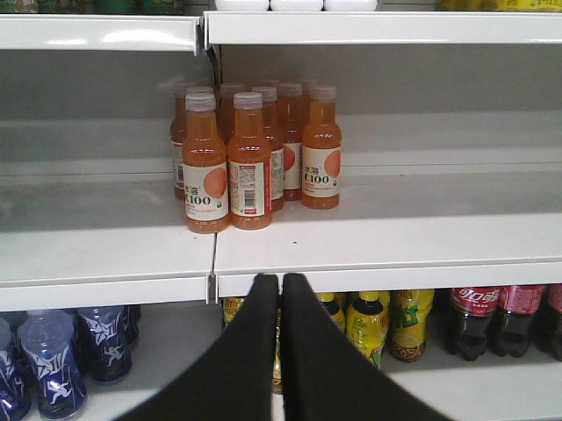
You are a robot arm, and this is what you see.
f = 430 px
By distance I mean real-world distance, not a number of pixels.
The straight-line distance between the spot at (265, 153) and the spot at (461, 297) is 0.442 metres.
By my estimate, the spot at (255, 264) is 0.565 metres from the camera.
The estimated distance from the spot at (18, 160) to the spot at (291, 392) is 0.878 metres.
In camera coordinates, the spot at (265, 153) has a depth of 0.619 metres.
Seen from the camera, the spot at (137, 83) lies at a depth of 0.782 metres.
